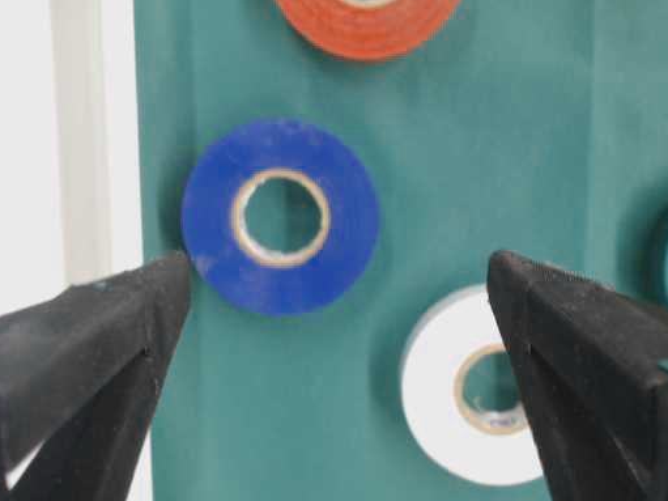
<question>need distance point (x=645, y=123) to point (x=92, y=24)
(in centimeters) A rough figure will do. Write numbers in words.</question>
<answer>twenty-two centimetres</answer>
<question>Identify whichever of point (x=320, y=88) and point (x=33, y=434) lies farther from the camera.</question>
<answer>point (x=320, y=88)</answer>
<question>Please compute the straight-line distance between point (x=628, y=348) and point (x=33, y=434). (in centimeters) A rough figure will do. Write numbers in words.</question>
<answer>seven centimetres</answer>
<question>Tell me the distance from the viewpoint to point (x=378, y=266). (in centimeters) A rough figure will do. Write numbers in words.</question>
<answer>thirty-four centimetres</answer>
